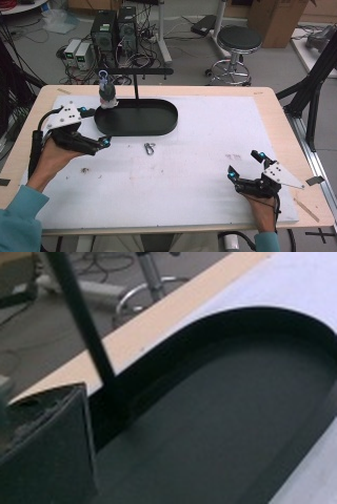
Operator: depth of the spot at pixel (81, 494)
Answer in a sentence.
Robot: The spot at pixel (81, 494) appears at a camera distance of 3.5in.
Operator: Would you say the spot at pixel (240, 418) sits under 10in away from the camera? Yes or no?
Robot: no
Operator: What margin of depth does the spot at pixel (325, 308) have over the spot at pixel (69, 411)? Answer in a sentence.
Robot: Depth-wise, the spot at pixel (325, 308) exceeds the spot at pixel (69, 411) by 13.2in.
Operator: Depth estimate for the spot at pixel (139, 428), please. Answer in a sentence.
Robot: Seen from the camera, the spot at pixel (139, 428) lies at a depth of 14.3in.
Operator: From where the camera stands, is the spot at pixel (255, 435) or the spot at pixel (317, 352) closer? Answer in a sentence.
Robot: Of the two, the spot at pixel (255, 435) and the spot at pixel (317, 352), the one nearest the camera is the spot at pixel (255, 435).
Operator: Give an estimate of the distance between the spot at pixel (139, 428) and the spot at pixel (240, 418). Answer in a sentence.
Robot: In the real scene, the spot at pixel (139, 428) and the spot at pixel (240, 418) are separated by 3.1in, point to point.
